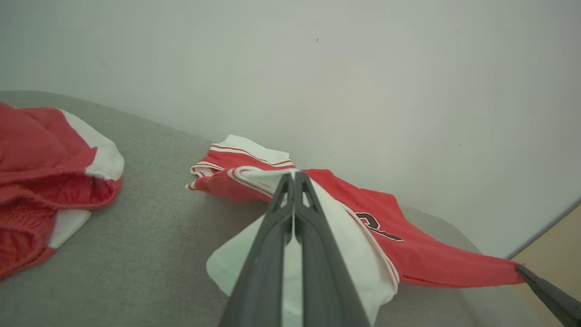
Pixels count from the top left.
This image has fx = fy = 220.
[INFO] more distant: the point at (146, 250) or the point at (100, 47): point at (100, 47)
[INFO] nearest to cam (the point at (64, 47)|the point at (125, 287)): point at (125, 287)
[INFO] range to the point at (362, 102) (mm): 564
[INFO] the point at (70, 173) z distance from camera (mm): 163
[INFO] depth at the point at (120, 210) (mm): 203
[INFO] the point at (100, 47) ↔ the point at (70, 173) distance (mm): 399
